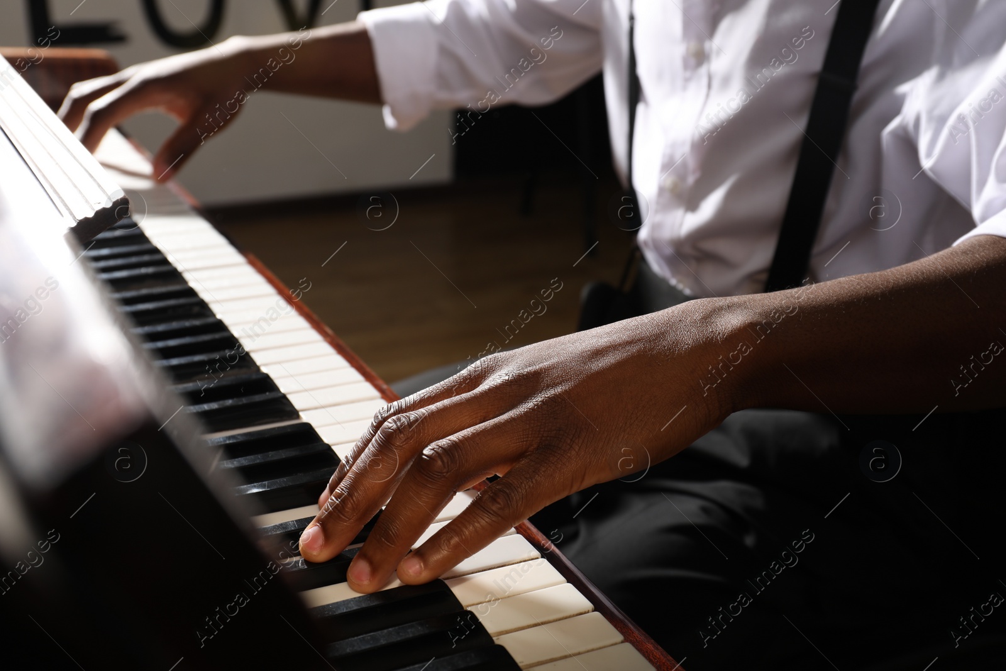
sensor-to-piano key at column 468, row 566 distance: 26 in.
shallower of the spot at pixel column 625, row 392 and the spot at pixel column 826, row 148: The spot at pixel column 625, row 392.
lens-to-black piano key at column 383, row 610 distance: 24 in.
